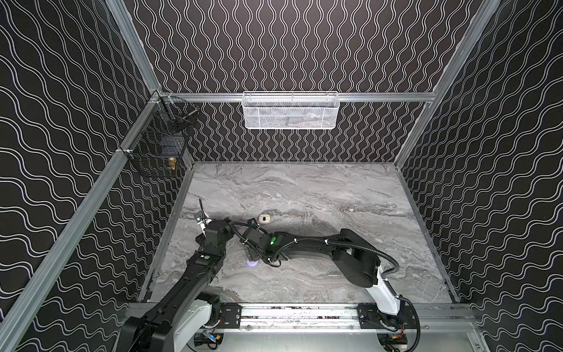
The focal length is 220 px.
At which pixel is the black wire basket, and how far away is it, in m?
(157, 143), 0.952 m
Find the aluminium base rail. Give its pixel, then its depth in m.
(253, 317), 0.773 m
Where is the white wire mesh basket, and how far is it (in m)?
(308, 112), 0.967 m
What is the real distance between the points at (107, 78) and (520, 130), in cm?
121.1
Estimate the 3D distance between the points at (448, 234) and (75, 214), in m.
1.248
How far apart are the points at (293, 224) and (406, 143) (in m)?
0.734
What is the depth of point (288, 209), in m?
1.038
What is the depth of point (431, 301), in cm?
79.6
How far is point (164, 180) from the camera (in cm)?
101.4
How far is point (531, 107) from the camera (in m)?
0.573
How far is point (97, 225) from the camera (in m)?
0.641
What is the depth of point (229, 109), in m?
1.025
